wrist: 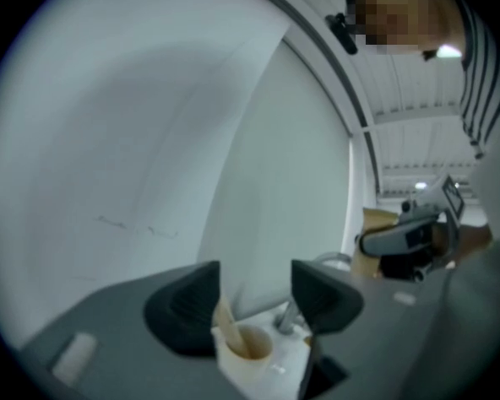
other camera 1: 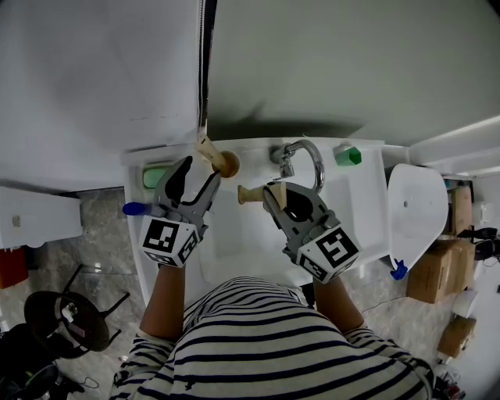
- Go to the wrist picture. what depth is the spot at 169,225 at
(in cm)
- About 15.7 cm.
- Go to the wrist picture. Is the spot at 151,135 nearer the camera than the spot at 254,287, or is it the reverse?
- The spot at 151,135.
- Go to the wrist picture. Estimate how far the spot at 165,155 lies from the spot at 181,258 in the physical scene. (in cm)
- About 14.7 cm.
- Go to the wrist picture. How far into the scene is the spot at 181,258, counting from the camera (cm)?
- About 16.5 cm.
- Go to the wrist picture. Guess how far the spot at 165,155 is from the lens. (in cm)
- About 15.2 cm.
